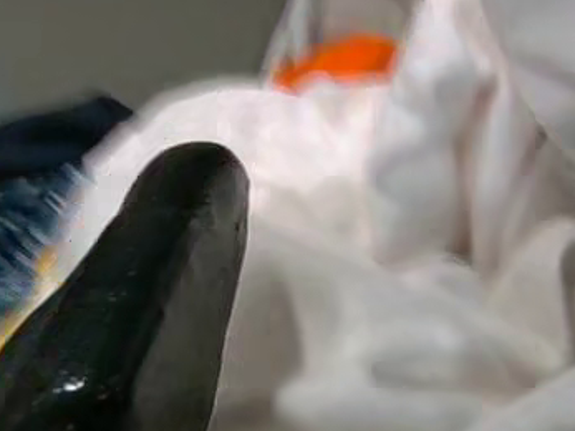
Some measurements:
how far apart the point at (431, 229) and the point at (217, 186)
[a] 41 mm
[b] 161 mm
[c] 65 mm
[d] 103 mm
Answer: c
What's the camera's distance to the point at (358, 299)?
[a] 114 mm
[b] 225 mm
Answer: a
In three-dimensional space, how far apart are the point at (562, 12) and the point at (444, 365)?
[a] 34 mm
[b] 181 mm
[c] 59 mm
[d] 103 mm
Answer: c
